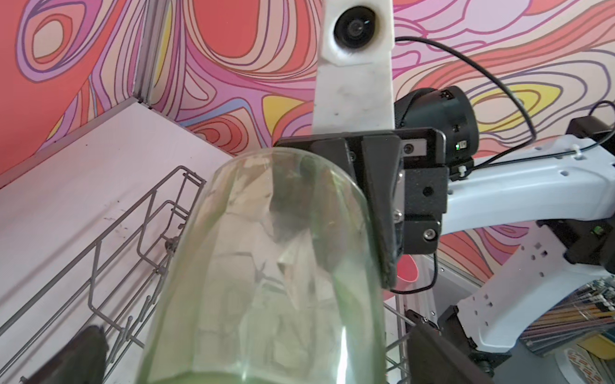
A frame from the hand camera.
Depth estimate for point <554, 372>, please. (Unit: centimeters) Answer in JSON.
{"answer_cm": 80.0}
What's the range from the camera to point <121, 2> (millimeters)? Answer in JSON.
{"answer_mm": 537}
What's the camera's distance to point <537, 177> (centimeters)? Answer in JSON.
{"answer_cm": 32.3}
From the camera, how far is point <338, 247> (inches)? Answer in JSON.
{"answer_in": 3.9}
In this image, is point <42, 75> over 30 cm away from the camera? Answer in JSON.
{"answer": true}
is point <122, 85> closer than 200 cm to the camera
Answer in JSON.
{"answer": true}
